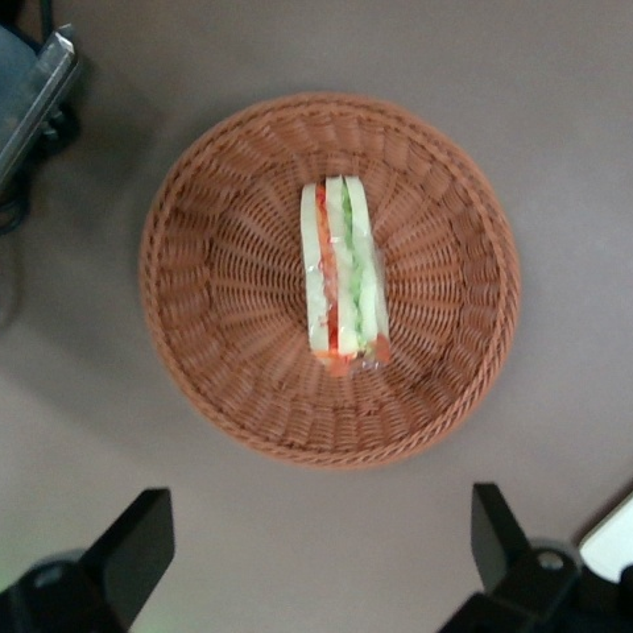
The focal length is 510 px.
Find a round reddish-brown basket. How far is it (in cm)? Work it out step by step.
Pixel: (220, 257)
Edges: (141, 280), (518, 280)
Span in pixels = 518 - 141 = 377 px
True span ≈ 29.1 cm
Distance from the camera = focal length · true span / span in pixels = 510 · 29.1 / 377 = 39.4 cm
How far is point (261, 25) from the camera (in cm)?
39.5
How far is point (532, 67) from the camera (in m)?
0.394
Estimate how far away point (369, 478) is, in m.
0.490
